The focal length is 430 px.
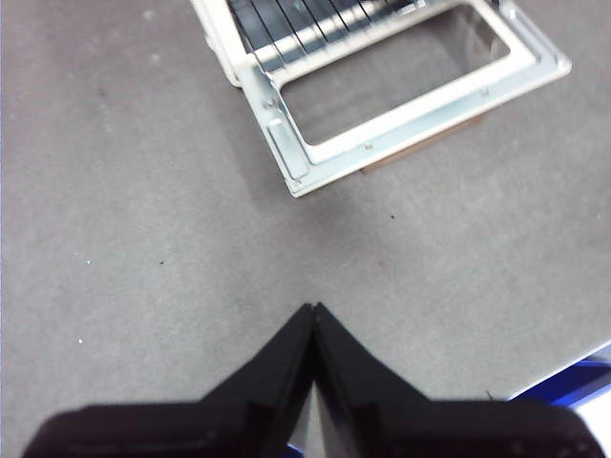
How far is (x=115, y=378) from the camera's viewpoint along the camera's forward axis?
0.412m

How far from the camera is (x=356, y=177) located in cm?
44.7

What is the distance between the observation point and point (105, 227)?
470 millimetres

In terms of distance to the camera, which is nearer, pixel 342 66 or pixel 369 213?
pixel 369 213

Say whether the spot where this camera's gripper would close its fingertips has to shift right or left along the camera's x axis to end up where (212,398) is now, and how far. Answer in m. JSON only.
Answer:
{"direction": "left", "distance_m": 0.019}

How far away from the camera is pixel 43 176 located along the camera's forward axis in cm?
50.5

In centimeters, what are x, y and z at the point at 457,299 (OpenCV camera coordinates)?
(13.0, 6.2, 38.9)

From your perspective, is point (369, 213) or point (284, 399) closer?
point (284, 399)

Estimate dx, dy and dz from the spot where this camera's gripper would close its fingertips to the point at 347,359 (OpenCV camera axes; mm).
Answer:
(7, -1, -29)

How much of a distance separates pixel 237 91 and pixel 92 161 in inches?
7.32

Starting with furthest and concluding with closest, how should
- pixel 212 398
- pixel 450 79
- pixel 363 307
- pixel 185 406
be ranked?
pixel 450 79 > pixel 363 307 > pixel 212 398 > pixel 185 406

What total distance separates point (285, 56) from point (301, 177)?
150 millimetres

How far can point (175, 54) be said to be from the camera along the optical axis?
540mm

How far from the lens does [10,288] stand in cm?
46.2

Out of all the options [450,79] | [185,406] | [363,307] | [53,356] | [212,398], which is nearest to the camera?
[185,406]

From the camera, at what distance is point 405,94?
473 millimetres

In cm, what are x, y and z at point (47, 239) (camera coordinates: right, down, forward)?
(-28.9, 1.1, 47.5)

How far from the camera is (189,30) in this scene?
1.810 feet

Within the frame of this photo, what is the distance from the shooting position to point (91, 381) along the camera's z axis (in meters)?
0.415

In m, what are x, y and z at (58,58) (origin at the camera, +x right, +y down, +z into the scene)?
(-0.331, -0.223, 0.567)

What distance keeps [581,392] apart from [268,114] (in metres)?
0.373

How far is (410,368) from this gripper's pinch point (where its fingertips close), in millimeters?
279

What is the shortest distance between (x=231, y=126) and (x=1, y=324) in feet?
1.045

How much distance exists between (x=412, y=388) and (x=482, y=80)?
399 millimetres

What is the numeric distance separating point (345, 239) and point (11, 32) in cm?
55.9

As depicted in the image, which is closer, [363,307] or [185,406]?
[185,406]

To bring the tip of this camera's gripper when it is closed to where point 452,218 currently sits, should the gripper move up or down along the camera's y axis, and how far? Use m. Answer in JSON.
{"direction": "up", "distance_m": 0.041}
